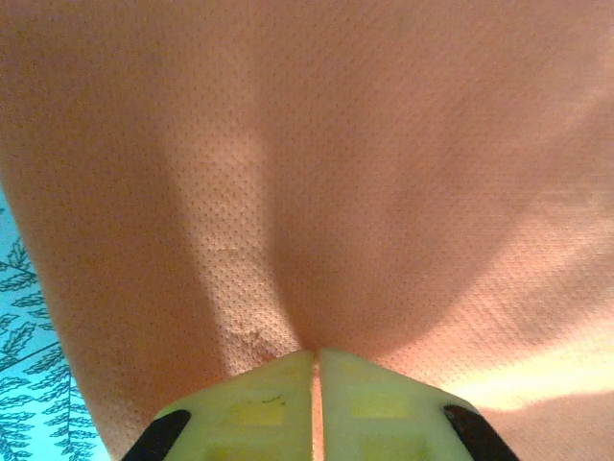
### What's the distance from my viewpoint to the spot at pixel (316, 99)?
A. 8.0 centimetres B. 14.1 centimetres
A. 8.0 centimetres

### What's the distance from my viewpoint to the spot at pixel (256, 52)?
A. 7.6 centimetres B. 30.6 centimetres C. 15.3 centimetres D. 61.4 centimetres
A. 7.6 centimetres

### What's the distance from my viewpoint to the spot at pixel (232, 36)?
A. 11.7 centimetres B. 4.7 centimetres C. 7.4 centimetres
C. 7.4 centimetres

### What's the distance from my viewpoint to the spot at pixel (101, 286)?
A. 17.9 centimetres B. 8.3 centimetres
B. 8.3 centimetres

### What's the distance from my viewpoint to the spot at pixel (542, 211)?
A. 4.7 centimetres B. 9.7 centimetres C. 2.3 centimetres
B. 9.7 centimetres

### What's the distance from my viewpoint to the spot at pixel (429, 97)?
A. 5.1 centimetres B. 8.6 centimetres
B. 8.6 centimetres

